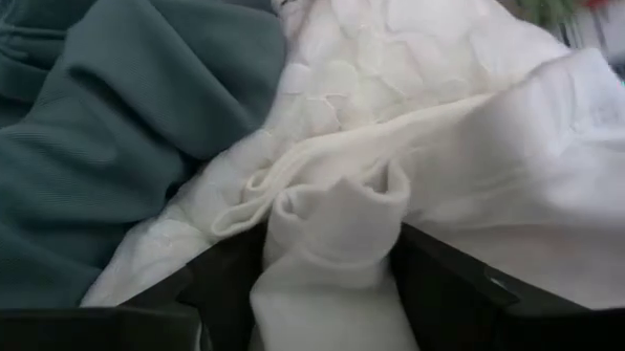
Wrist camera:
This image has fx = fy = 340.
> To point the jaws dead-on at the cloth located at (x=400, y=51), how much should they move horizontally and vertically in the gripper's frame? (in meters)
0.029 meters right; 0.058 meters up
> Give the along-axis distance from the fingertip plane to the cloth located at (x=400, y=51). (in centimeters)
roughly 3.5 centimeters
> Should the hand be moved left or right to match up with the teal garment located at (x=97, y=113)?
left
